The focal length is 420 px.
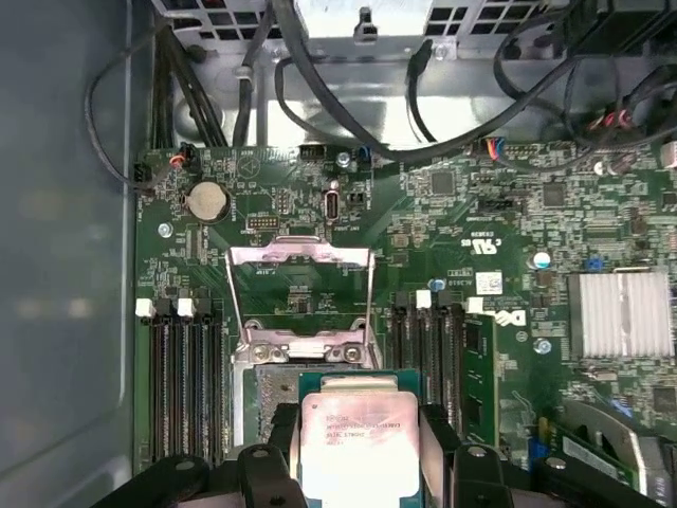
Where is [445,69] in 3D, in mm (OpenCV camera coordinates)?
(63, -108, 238)

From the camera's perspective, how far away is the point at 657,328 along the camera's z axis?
204mm

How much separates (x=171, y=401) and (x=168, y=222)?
92mm

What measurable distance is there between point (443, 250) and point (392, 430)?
0.101 metres

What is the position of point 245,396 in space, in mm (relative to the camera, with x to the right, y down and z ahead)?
(-46, 70, 212)

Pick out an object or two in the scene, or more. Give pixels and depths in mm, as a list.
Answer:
- coin battery (207, 198): 216 mm
- cpu cover (300, 254): 218 mm
- silver heat sink (618, 311): 206 mm

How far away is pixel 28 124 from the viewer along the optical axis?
0.147m

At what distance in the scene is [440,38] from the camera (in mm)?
233

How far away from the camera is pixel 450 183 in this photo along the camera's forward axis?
220 millimetres

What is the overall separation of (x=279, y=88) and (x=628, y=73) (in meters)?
0.180

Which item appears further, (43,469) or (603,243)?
(603,243)

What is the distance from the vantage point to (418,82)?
9.33 inches

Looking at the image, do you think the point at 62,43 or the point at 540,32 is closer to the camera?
the point at 62,43

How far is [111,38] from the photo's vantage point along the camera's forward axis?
204mm

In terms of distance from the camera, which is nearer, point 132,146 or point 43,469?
point 43,469

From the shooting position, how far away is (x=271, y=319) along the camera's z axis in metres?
0.217

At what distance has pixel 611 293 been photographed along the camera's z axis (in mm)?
207

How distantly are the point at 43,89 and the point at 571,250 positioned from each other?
0.247 meters
